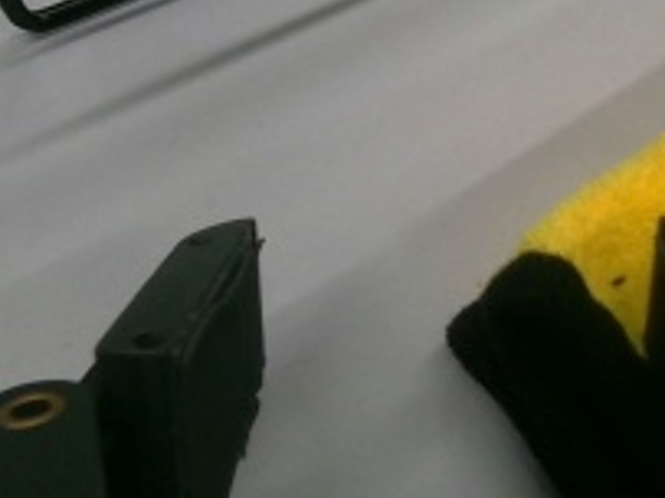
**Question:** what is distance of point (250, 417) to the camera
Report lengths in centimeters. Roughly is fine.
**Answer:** 11

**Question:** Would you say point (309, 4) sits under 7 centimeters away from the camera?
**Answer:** No

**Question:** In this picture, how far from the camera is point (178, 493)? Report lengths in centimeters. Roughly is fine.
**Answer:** 7

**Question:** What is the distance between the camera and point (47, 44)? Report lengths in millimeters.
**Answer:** 149

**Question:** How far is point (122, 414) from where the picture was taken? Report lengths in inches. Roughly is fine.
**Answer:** 3

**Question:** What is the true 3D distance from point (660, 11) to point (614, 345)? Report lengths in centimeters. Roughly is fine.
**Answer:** 11

